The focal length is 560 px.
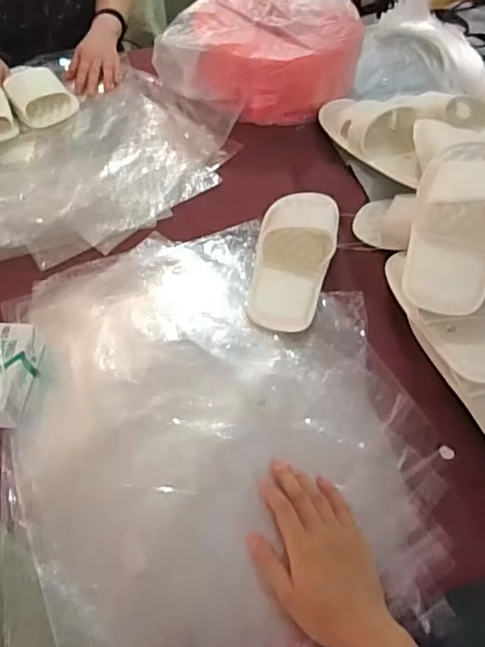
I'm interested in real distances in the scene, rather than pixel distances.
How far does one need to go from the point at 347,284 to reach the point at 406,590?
0.34 metres

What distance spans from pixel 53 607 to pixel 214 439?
7.77 inches

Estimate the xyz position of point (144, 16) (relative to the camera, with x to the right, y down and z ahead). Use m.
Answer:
(-0.226, -0.710, 1.203)

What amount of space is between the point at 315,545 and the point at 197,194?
483 mm

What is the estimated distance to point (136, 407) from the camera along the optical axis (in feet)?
1.93

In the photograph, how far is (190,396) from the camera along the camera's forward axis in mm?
595

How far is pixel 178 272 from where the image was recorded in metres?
0.70

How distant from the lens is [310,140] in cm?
85.2

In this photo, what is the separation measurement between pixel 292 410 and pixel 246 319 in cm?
11.9

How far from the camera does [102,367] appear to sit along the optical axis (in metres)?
0.61

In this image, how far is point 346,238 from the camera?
0.75 metres

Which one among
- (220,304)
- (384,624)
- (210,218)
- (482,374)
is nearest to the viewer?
(384,624)

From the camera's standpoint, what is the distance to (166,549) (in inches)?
20.50

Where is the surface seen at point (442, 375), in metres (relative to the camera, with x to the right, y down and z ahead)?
(0.213, 0.052, 0.636)

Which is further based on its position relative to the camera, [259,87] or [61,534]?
[259,87]

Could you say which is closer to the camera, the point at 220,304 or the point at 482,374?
the point at 482,374

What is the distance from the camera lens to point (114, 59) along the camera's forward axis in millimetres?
946

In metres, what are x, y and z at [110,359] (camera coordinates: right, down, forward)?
(-0.146, 0.037, 0.614)

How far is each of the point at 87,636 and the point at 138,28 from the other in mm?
1177

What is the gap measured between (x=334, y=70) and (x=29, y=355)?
0.61 m

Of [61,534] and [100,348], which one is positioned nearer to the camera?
[61,534]

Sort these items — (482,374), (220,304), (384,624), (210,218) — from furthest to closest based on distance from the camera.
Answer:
(210,218) > (220,304) > (482,374) > (384,624)

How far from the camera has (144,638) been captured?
0.48m
